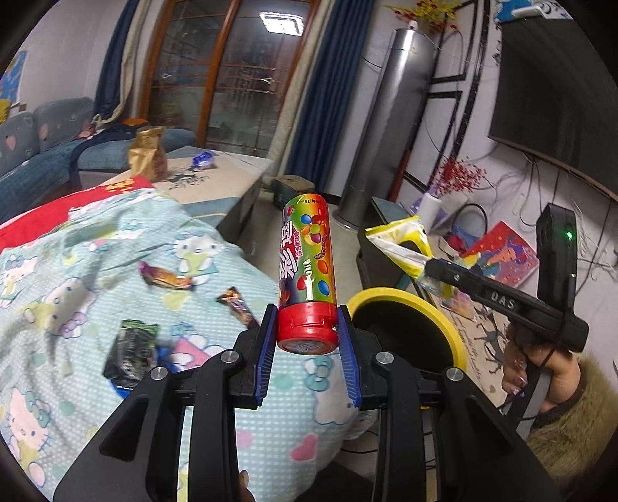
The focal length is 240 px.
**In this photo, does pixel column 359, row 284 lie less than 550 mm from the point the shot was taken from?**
no

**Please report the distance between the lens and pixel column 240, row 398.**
62 mm

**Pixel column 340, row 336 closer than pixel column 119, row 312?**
yes

